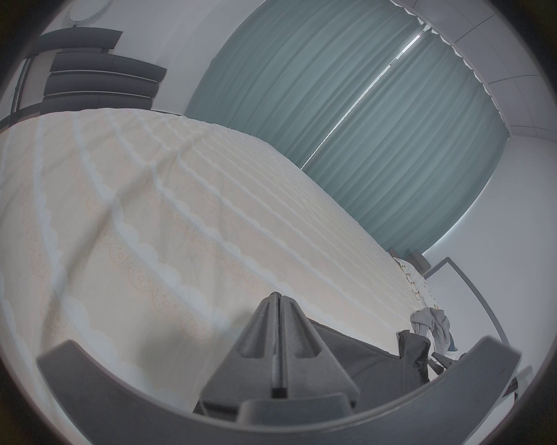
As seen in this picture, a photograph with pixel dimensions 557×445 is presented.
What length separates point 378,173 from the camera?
1.198 m

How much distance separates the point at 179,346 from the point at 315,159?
1.484 meters

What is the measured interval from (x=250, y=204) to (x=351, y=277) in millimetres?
292

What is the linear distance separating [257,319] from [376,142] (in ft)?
5.104

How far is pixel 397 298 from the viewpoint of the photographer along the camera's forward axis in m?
0.474

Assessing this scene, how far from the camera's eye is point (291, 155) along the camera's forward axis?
1375 millimetres

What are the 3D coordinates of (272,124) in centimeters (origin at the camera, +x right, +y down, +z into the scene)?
(-4.4, -95.0, 131.0)

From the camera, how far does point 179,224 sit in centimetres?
15.4

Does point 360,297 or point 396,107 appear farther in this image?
point 396,107

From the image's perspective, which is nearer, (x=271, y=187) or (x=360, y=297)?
(x=360, y=297)

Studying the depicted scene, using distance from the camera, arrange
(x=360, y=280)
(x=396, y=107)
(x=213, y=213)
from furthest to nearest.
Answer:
1. (x=396, y=107)
2. (x=360, y=280)
3. (x=213, y=213)

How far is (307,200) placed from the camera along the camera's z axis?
1.849 feet

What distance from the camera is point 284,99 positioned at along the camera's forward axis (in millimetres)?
1181

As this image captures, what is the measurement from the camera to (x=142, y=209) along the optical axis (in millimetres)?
130

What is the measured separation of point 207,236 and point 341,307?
24.0cm

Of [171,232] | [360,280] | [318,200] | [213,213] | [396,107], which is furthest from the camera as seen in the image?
[396,107]

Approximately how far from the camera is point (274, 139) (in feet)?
4.466

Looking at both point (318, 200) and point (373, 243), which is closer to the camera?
point (318, 200)

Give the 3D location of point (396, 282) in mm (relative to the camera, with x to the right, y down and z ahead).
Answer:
(631, 317, 637)

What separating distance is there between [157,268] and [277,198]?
31.6 centimetres

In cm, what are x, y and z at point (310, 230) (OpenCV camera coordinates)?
(8.3, 1.9, 37.3)

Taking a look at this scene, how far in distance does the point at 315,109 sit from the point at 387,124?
2.191 ft

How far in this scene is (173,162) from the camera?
0.219 m
